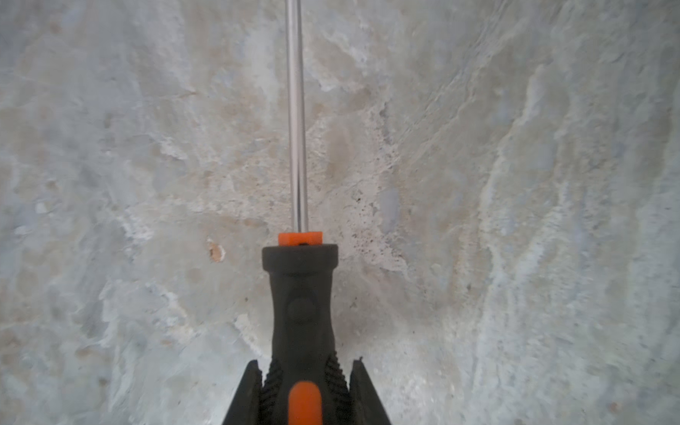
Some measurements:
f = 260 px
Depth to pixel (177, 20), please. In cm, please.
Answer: 12.1 cm.
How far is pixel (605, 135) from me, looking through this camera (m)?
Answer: 0.122 m.
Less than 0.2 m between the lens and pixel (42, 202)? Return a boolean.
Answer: True
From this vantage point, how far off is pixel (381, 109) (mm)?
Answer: 121 mm.
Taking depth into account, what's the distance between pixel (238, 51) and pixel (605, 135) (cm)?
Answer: 17.0 cm.
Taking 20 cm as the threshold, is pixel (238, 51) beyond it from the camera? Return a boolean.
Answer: False
